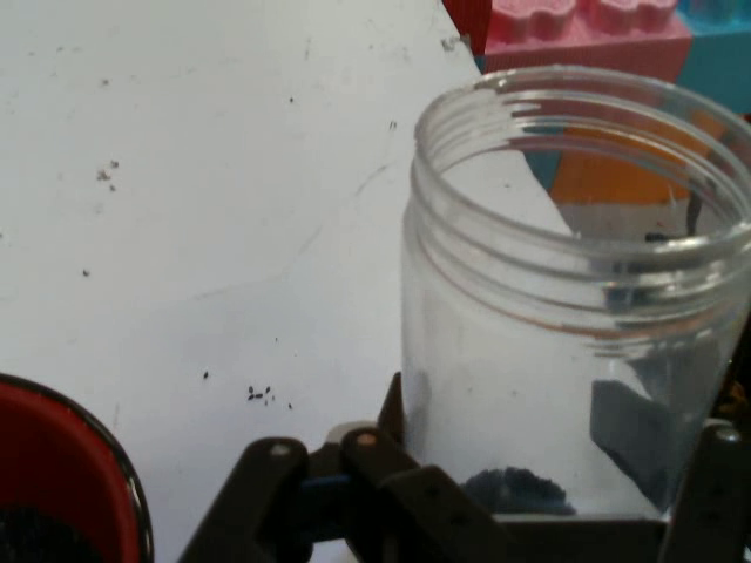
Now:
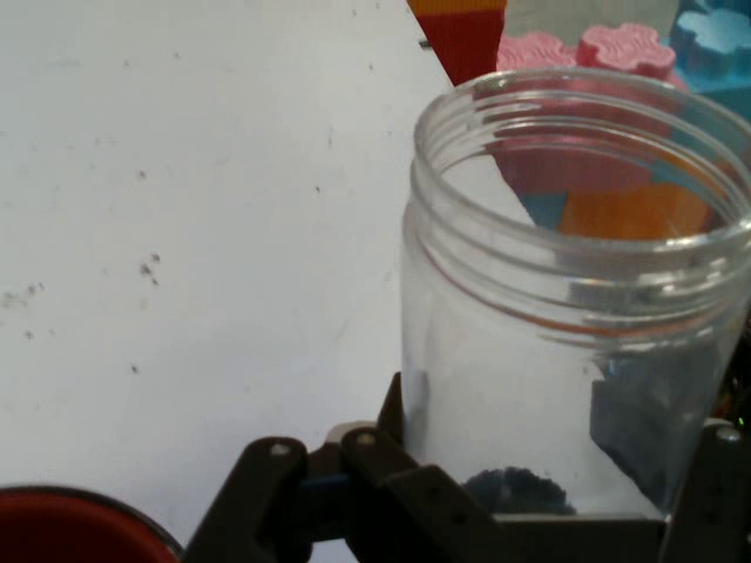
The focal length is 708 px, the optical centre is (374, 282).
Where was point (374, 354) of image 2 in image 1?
[343, 266]
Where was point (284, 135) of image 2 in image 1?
[258, 46]
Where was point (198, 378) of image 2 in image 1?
[154, 286]
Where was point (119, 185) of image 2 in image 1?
[79, 92]
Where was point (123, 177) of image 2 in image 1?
[85, 84]
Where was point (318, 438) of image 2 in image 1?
[279, 347]
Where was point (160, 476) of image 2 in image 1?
[108, 382]
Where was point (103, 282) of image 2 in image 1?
[58, 188]
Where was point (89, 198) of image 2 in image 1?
[47, 105]
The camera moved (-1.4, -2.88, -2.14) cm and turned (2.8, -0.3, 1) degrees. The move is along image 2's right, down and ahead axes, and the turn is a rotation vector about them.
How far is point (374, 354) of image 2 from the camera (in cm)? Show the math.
Same point in image 1: (343, 266)
Lens distortion: small
With the camera's turn undone = (343, 266) rotated by (-2.8, 0.3, -1) degrees = (347, 301)
Disparity in y = 301 - 354 = -53 px
Pixels from centre = 301 - 282 = 19 px
Depth = (focal length * move down - pixels from centre * move ahead) / disparity = (708 * (-2.88) - 19 * (-2.14)) / (-53) = (-2039.04 - (-40.66)) / (-53) = -1998.38 / (-53) = 37.7 cm
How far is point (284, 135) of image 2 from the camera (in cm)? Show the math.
Same point in image 1: (258, 46)
Lens distortion: small
With the camera's turn undone = (258, 46) rotated by (-2.8, 0.3, -1) degrees = (260, 86)
Disparity in y = 86 - 135 = -49 px
Pixels from centre = 86 - 282 = -196 px
Depth = (focal length * move down - pixels from centre * move ahead) / disparity = (708 * (-2.88) - (-196) * (-2.14)) / (-49) = (-2039.04 - 419.44) / (-49) = -2458.48 / (-49) = 50.2 cm
